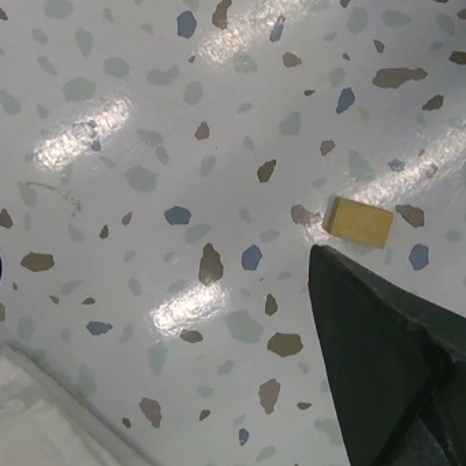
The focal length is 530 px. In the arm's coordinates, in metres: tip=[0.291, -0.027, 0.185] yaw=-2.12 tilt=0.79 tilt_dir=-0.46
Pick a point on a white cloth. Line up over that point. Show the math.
White cloth: at (28, 435)
Where the gripper would land: (190, 190)
Error right in the picture ≈ -0.094 m
Error up in the picture ≈ -0.143 m
Picture right, in the arm's axes = (cos(yaw), sin(yaw)) = (cos(-2.12), sin(-2.12)) = (-0.522, -0.853)
Picture up, in the arm's axes = (-sin(yaw), cos(yaw)) = (0.853, -0.522)
Move = error right * picture right + error up * picture up = -0.094 * (-0.522, -0.853) + (-0.143) * (0.853, -0.522) = (-0.073, 0.155) m
Goal = tip + move = (0.291, -0.027) + (-0.073, 0.155) = (0.218, 0.128) m
Distance to move = sqrt((-0.073)^2 + 0.155^2) = 0.171 m
Lined up to begin with (within 0.02 m)? 0.171 >= 0.02, so no
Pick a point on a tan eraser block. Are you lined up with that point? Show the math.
Tan eraser block: at (355, 222)
Where the gripper would land: (190, 190)
Error right in the picture ≈ 0.096 m
Error up in the picture ≈ -0.017 m
Picture right, in the arm's axes = (cos(yaw), sin(yaw)) = (cos(-2.12), sin(-2.12)) = (-0.522, -0.853)
Picture up, in the arm's axes = (-sin(yaw), cos(yaw)) = (0.853, -0.522)
Move = error right * picture right + error up * picture up = 0.096 * (-0.522, -0.853) + (-0.017) * (0.853, -0.522) = (-0.065, -0.073) m
Goal = tip + move = (0.291, -0.027) + (-0.065, -0.073) = (0.226, -0.100) m
Distance to move = sqrt((-0.065)^2 + (-0.073)^2) = 0.098 m
Lined up (within 0.02 m)? 0.098 >= 0.02, so no
